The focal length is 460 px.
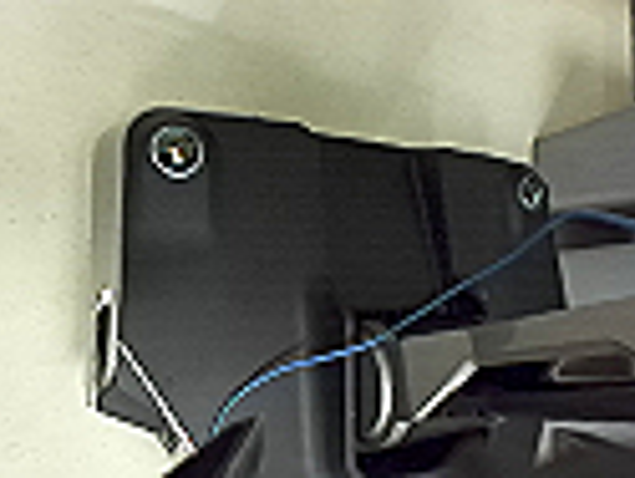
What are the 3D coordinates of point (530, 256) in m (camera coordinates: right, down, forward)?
(0.328, 0.027, 0.702)

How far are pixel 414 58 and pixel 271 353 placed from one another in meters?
0.791

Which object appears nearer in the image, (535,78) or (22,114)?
(22,114)

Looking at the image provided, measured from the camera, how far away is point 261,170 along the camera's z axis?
1.719 ft

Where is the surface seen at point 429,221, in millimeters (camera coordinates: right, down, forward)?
(161, -26, 663)

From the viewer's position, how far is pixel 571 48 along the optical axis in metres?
1.275

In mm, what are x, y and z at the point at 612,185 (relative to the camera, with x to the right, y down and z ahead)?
(615, -111, 951)

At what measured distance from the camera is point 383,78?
0.979 meters

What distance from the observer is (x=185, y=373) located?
0.450m

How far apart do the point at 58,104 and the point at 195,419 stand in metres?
0.529

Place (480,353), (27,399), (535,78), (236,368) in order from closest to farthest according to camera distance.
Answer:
(480,353) < (236,368) < (27,399) < (535,78)

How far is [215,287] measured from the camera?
479 millimetres

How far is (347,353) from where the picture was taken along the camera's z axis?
1.546 feet

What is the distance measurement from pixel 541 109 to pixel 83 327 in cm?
115.8

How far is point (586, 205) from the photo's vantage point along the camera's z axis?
0.999 m

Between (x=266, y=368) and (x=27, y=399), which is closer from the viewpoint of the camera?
(x=266, y=368)

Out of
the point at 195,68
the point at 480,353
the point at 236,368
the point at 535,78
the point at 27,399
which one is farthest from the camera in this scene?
the point at 535,78

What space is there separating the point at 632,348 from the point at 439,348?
0.177 metres

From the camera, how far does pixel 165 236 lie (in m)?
0.470

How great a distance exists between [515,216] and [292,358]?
1.401 feet

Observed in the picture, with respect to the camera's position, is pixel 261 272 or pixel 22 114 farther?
pixel 22 114

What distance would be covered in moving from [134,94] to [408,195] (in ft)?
1.525

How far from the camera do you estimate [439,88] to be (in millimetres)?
1045
